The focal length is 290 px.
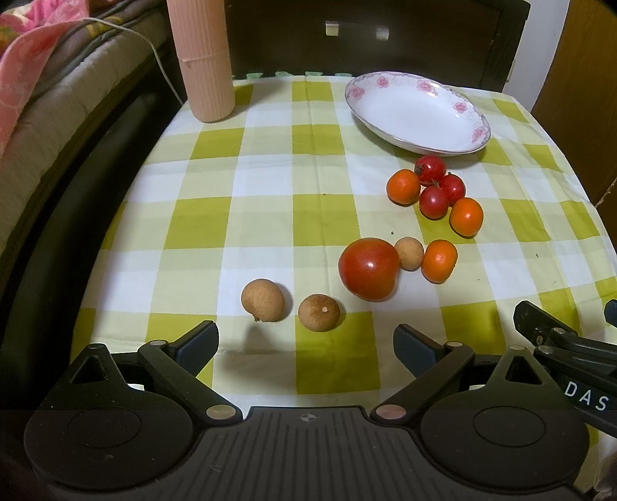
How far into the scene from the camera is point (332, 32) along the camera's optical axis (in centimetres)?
30.8

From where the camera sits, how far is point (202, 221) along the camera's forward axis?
0.779 feet

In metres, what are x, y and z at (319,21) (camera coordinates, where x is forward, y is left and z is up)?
(0.305, -0.018, 0.339)

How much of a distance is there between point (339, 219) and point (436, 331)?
0.12 meters

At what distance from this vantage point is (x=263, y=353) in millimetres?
183

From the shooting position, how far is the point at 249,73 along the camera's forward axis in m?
0.38

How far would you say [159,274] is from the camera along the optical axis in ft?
0.69

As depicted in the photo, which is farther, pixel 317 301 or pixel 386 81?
pixel 386 81

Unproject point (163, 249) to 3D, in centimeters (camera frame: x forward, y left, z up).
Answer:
(22.2, 12.1, 0.9)

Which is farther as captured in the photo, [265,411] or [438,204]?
[438,204]

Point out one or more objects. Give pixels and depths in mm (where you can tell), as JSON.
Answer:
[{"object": "tall ribbed pink container", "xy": [204, 58], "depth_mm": 233}, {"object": "big red tomato", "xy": [368, 268], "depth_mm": 179}, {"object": "bed", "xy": [46, 96]}]

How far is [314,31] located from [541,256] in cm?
41.1

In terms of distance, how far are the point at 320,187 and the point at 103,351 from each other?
223mm

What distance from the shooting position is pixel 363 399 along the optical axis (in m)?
0.17

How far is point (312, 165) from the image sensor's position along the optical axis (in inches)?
10.80

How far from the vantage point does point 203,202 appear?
249 mm

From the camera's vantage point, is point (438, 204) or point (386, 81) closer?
point (438, 204)

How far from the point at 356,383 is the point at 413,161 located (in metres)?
0.23
